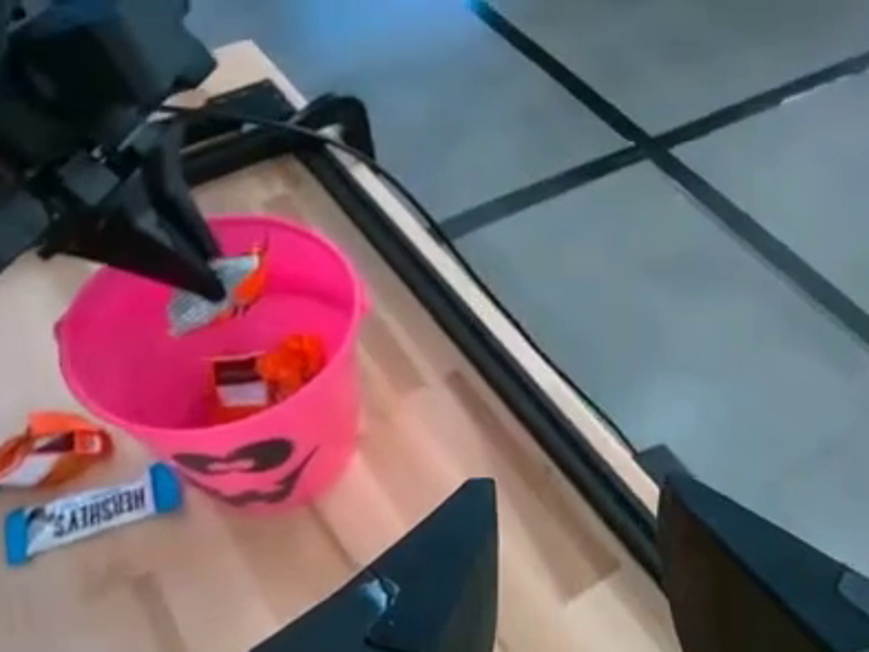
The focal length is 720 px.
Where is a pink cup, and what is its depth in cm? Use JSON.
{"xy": [264, 463], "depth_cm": 36.6}
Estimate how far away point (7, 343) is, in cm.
48.9
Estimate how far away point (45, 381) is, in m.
0.472
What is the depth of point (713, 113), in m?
2.093
